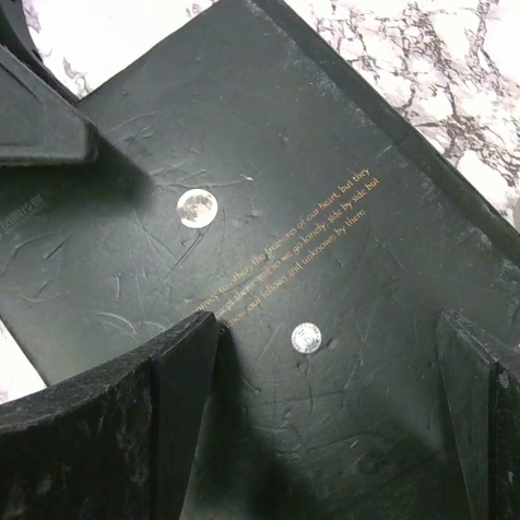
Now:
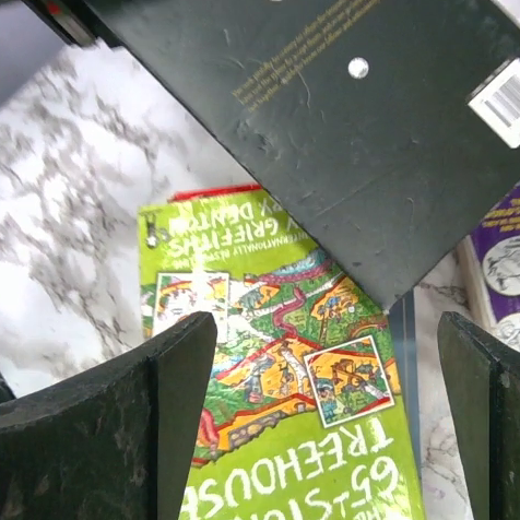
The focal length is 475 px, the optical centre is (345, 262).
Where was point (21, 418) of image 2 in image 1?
on the gripper
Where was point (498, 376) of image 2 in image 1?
on the gripper
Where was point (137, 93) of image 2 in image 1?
[111, 55]
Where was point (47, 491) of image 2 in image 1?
on the gripper
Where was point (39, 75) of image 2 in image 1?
out of view
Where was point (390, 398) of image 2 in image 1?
out of view
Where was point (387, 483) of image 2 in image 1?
out of view
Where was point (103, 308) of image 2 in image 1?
hidden
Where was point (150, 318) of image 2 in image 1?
hidden
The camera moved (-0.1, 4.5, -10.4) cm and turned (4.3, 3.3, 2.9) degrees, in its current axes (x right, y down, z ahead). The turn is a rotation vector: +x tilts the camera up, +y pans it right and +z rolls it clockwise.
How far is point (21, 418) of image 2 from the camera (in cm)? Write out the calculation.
In image 1: it moves with the camera, so can't triangulate
Depth by eye ≈ 6.6 cm
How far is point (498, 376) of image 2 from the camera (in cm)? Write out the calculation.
In image 1: it moves with the camera, so can't triangulate
Depth by eye ≈ 9.2 cm
